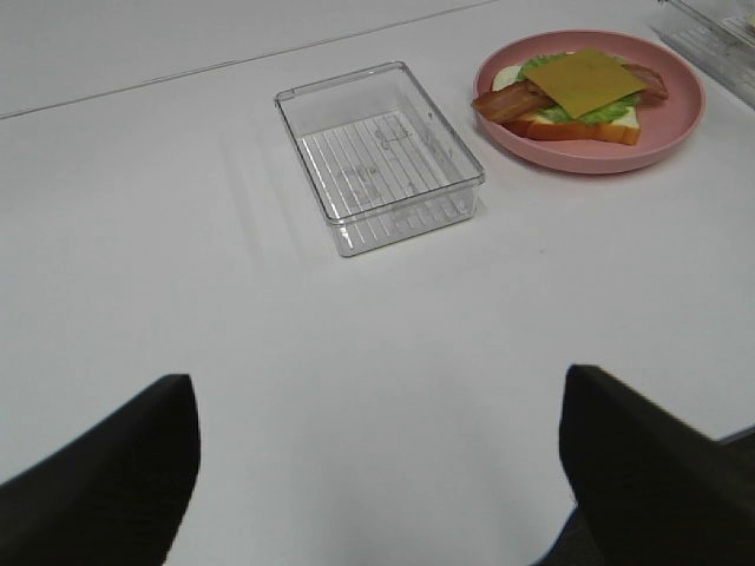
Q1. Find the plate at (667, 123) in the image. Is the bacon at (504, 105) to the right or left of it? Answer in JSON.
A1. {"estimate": "left"}

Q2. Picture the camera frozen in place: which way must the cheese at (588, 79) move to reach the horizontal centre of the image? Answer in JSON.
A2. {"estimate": "left"}

